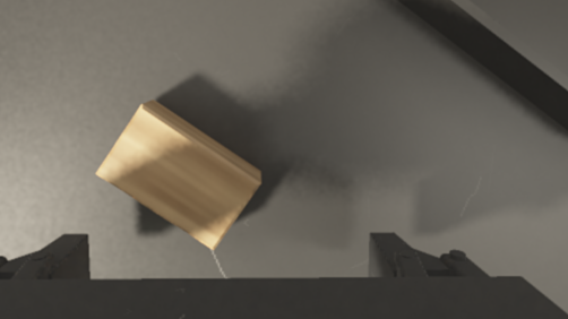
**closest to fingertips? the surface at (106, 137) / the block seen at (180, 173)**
the block seen at (180, 173)

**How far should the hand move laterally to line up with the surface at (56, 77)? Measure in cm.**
left 6.8 centimetres

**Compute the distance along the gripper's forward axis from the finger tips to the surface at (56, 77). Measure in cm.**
1.8 centimetres

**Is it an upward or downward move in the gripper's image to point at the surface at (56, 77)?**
up

